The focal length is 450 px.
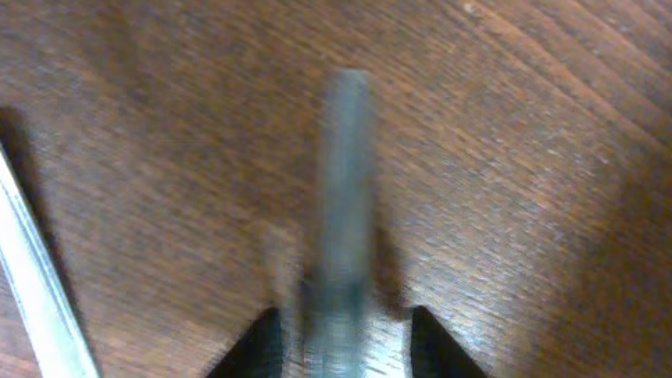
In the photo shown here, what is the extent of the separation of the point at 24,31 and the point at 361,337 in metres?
0.09

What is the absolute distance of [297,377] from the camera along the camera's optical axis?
104 mm

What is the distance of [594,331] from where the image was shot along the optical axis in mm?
113

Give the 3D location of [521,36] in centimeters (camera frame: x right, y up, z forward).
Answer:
(4.0, 3.3, 9.5)

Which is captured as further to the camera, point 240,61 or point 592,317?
point 592,317

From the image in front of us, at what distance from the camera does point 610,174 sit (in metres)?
0.10

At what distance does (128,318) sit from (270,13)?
2.79 inches

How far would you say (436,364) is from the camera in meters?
0.07

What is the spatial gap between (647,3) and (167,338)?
0.13 m

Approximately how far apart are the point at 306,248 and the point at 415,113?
3.7 centimetres

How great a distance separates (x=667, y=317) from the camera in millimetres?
113

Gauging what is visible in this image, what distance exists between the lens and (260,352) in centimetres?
7.3

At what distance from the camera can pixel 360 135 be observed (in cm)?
9.4

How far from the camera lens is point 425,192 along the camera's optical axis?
3.97 inches

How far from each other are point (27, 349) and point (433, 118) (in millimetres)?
99

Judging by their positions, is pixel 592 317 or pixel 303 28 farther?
pixel 592 317

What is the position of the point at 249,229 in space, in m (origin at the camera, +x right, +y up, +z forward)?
(-0.019, -0.009, 0.098)

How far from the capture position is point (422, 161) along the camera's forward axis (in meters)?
0.10

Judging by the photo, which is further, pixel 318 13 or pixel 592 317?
pixel 592 317

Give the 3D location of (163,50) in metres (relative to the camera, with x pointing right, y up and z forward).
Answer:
(-0.034, 0.027, 0.089)

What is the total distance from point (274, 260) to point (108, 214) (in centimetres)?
3.5
